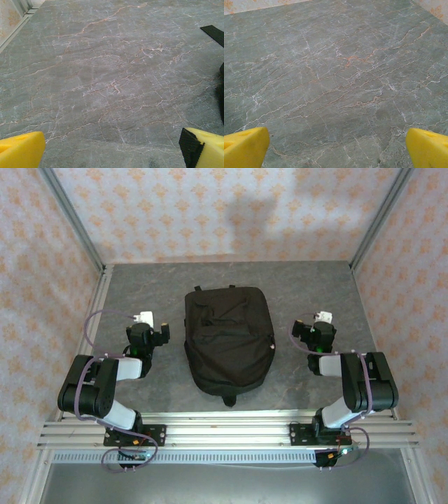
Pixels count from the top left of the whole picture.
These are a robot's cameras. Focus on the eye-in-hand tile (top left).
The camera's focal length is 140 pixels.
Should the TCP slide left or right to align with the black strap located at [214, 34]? Right
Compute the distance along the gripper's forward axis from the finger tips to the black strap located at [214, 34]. 200 millimetres
